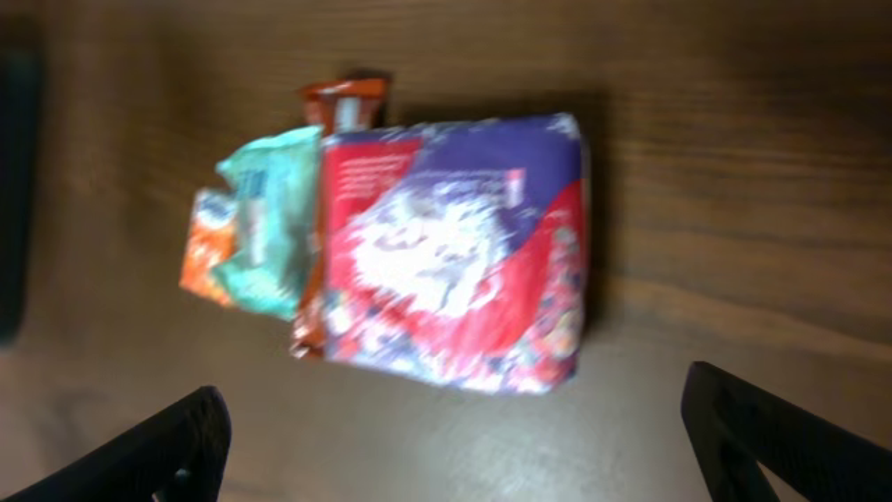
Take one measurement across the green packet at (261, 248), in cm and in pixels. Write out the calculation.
Physical span: about 11.0 cm
Edges: (257, 310), (270, 137)
Apparent span = sqrt((270 - 257)^2 + (310 - 137)^2) = 173 px
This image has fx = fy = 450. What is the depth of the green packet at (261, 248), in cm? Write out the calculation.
Distance from the camera = focal length * physical span / apparent span = 450 * 11.0 / 173 = 28.6 cm
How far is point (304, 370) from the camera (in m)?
0.313
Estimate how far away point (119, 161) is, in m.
0.407
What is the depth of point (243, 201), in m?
0.279
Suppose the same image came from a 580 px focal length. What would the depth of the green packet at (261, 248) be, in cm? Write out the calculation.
Distance from the camera = focal length * physical span / apparent span = 580 * 11.0 / 173 = 36.9 cm
